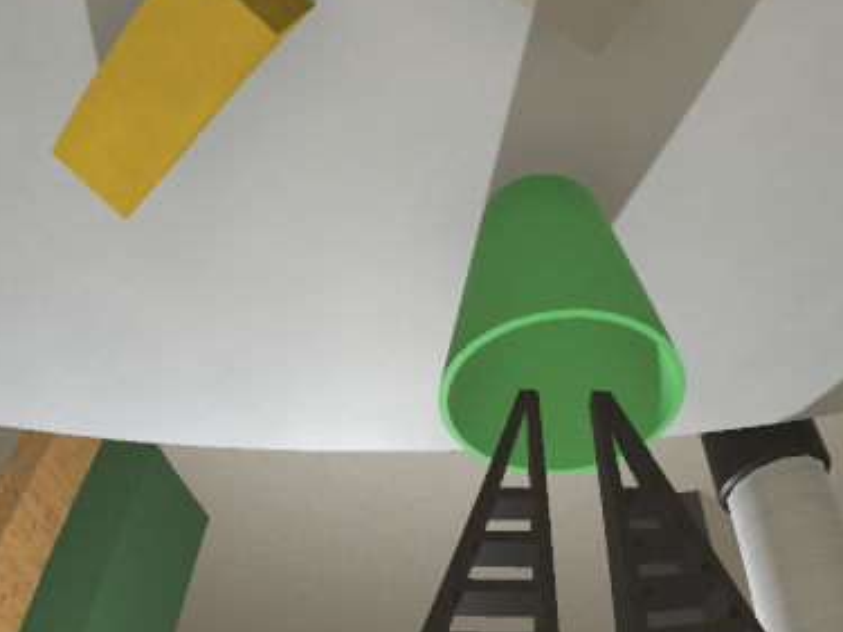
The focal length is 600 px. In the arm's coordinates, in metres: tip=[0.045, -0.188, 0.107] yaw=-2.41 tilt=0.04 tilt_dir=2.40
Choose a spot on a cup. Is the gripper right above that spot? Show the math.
Cup: pixel (565, 358)
Spot straight below the gripper: (525, 107)
Gap right in the image ≈ 0.022 m
Gap up in the image ≈ -0.091 m
Image right, in the arm's axes = (cos(yaw), sin(yaw)) = (cos(-2.41), sin(-2.41)) = (-0.744, -0.668)
Image up, in the arm's axes = (-sin(yaw), cos(yaw)) = (0.668, -0.744)
Move = gap right × image right + gap up × image up = 0.022 × (-0.744, -0.668) + (-0.091) × (0.668, -0.744) = (-0.077, 0.053) m
Goal = tip + move = (0.045, -0.188) + (-0.077, 0.053) = (-0.032, -0.135) m
Length of the move = √((-0.077)² + 0.053²) = 0.093 m
Lined up (within 0.02 m)? 0.093 ≥ 0.02, so no
